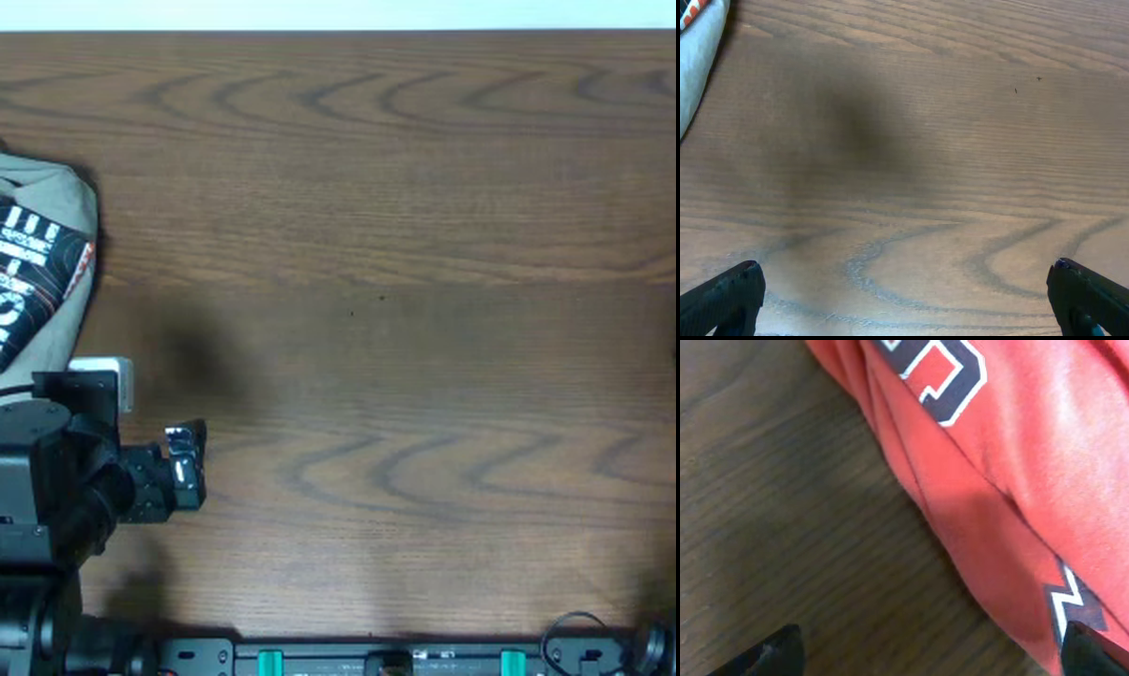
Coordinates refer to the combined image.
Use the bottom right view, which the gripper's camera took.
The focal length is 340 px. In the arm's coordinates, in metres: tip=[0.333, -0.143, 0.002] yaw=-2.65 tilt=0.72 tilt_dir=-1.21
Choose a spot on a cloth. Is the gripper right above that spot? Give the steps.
Cloth: at (1007, 577)
Going straight down, the gripper lands at: (924, 648)
Error right in the picture: about 0.026 m
Error up in the picture: about 0.023 m
Picture right, in the arm's axes = (cos(yaw), sin(yaw)) = (cos(-2.65), sin(-2.65)) = (-0.882, -0.472)
Picture up, in the arm's axes = (-sin(yaw), cos(yaw)) = (0.472, -0.882)
Move = error right * picture right + error up * picture up = 0.026 * (-0.882, -0.472) + 0.023 * (0.472, -0.882) = (-0.012, -0.033) m
Target = tip + move = (0.333, -0.143) + (-0.012, -0.033) = (0.321, -0.176) m
Distance to move = sqrt((-0.012)^2 + (-0.033)^2) = 0.035 m
Lined up (within 0.02 m)? 0.035 >= 0.02, so no
